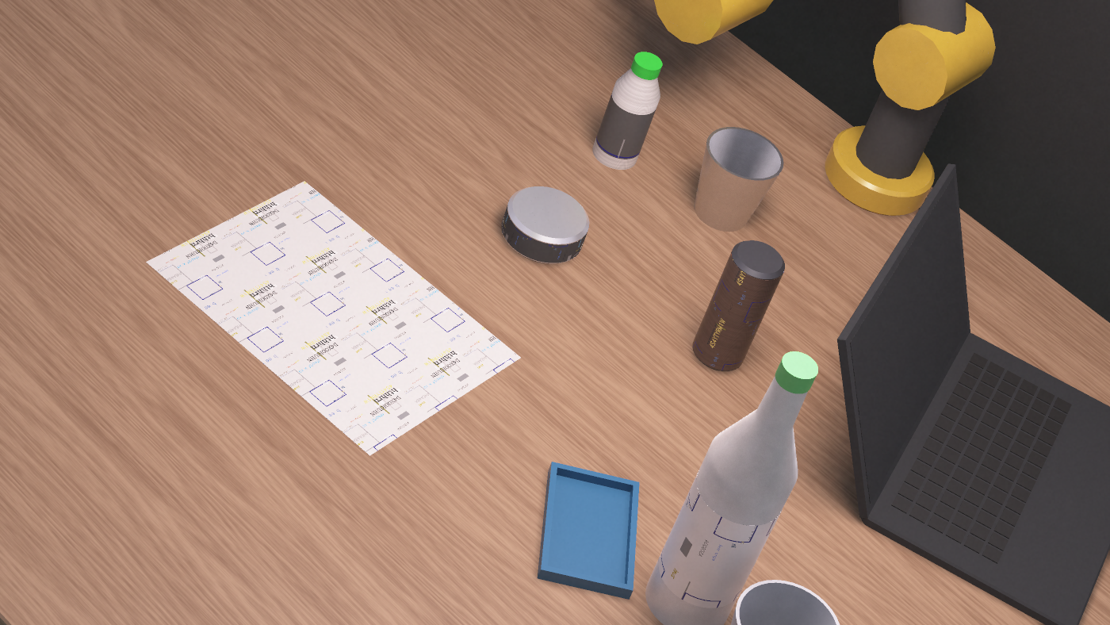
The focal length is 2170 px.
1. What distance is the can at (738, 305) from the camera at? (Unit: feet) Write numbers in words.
seven feet
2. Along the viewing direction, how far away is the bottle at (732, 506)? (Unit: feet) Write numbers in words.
six feet
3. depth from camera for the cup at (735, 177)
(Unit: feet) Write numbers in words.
seven feet
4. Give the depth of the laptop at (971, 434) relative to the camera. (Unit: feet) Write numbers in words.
seven feet
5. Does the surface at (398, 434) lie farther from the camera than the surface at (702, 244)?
nope
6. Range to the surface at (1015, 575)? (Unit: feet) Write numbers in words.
seven feet
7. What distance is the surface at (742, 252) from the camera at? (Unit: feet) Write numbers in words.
seven feet
